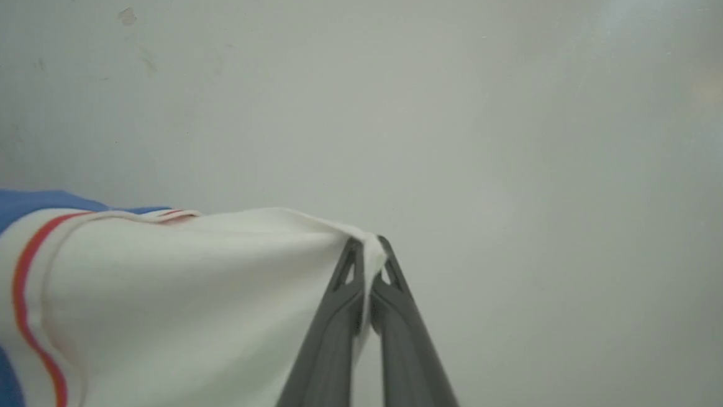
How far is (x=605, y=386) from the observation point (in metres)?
0.35

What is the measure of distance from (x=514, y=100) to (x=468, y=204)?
12.0 centimetres

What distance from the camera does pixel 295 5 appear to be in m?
0.31

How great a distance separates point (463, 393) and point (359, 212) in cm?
24.3

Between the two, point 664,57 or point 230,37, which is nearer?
point 230,37

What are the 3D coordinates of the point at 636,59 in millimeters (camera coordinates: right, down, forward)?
(347, -182, 364)

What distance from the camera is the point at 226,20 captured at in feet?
1.01

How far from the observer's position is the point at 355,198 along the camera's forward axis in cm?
32.8

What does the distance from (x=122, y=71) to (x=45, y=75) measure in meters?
0.07

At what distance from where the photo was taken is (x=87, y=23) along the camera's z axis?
30.1cm

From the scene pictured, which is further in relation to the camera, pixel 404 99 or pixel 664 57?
pixel 664 57

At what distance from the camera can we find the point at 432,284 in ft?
1.10

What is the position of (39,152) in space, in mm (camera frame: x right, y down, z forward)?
(-320, -51, 300)

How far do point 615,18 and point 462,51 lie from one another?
0.742ft

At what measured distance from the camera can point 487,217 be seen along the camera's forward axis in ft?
1.09

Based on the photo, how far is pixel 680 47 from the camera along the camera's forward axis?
1.212ft

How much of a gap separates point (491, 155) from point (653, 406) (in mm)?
400

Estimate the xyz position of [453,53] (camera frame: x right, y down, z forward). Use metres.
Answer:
(0.095, -0.156, 0.316)

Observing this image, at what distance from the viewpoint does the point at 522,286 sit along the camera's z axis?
34.0 cm

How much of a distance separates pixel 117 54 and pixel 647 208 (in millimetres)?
620
